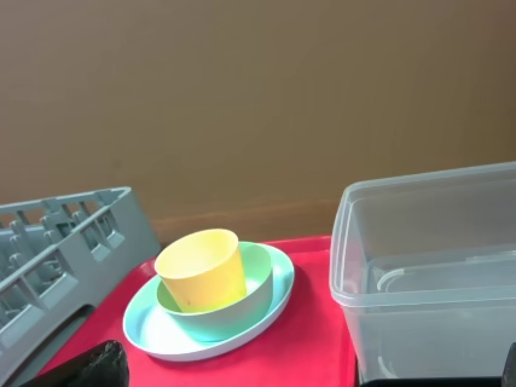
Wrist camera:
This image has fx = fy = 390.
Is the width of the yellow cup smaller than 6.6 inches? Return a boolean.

true

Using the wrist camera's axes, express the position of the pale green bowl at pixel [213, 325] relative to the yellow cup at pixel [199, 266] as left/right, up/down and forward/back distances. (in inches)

right by 0.5 inches, then down by 2.0 inches, then back by 0.3 inches

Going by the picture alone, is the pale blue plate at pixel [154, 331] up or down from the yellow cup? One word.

down

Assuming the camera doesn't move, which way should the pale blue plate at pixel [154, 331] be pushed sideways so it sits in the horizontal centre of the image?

right

